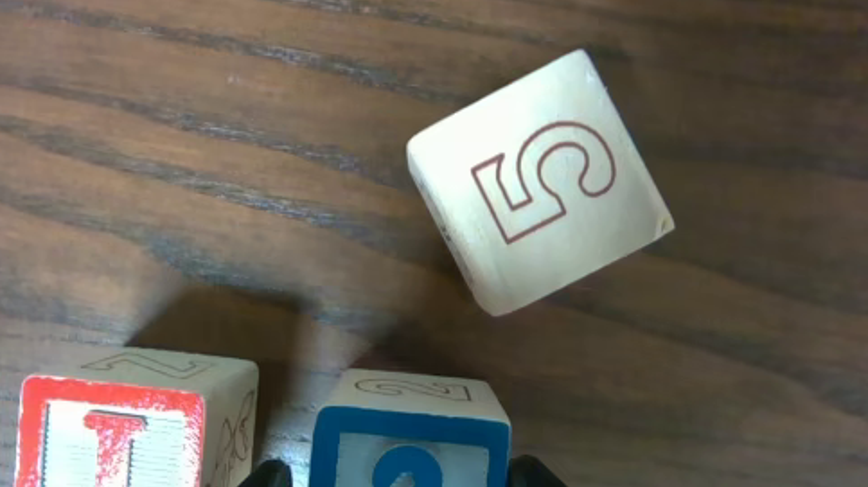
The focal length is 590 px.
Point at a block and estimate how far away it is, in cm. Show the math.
Location: (527, 166)
Opposite edges: (442, 234), (629, 138)
Span in the image = sqrt((629 - 442)^2 + (234 - 138)^2) = 210 px
Physical span: about 3.0 cm
Distance from the camera = focal length * physical span / span in the image = 590 * 3.0 / 210 = 8.4 cm
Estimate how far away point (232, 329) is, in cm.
11.8
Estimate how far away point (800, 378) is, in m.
0.114
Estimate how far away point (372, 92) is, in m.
0.115
